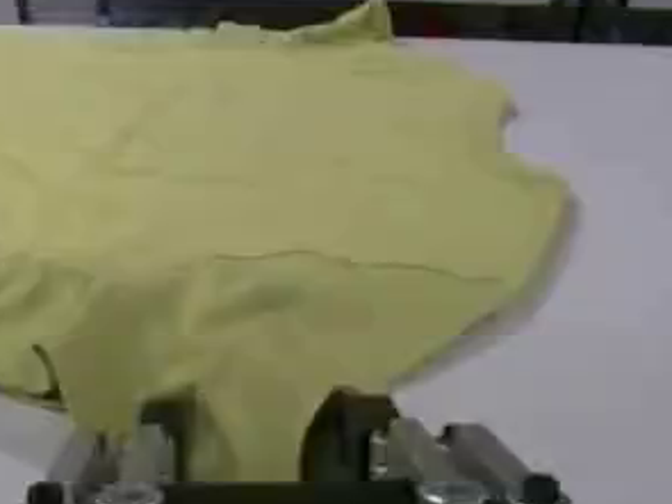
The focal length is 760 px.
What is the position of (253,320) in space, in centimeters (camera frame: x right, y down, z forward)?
(-3.0, 2.5, 27.3)

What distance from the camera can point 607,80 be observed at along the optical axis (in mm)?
583

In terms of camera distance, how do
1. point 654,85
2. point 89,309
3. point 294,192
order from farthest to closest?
point 654,85 > point 294,192 > point 89,309

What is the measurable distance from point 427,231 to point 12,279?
0.600 feet

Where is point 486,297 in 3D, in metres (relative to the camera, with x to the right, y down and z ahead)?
(0.058, 0.018, 0.304)

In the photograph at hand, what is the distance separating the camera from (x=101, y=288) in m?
0.274

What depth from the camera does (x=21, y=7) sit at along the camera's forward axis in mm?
1254

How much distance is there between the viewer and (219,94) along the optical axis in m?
0.506

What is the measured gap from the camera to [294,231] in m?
0.346

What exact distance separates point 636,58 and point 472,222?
355mm

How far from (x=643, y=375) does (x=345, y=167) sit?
19.6 cm

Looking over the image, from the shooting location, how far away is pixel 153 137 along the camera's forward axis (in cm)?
43.6

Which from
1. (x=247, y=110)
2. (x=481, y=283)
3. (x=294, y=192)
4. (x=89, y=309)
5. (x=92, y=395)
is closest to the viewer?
(x=92, y=395)

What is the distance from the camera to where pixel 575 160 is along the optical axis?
442 mm

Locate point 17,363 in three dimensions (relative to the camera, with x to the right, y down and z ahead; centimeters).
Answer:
(-10.8, 3.8, 24.4)

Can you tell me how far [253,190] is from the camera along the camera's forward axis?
1.255 ft

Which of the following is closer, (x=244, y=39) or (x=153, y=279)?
(x=153, y=279)

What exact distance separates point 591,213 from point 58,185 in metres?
0.267

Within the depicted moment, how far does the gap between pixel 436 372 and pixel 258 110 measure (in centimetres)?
26.8

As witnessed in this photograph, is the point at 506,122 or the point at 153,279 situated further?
the point at 506,122

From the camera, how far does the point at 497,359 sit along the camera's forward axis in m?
0.275

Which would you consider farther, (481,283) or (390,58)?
(390,58)

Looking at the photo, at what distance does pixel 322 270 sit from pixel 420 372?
0.061 metres
